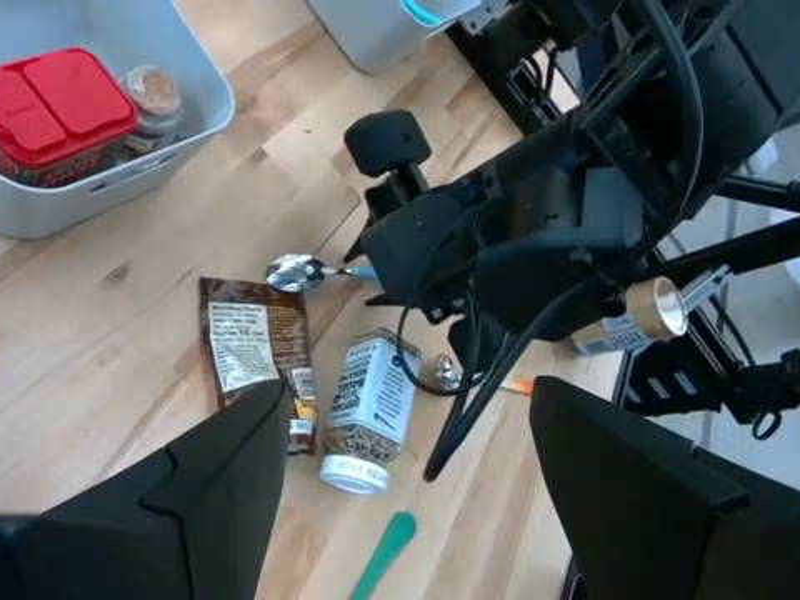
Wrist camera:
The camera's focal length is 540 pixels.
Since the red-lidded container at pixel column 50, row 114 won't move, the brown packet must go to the left in the image to meet it.
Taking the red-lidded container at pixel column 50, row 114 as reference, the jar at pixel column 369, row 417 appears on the right side in the photo.
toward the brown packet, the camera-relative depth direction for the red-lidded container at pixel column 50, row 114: farther
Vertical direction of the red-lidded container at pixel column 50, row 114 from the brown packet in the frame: up
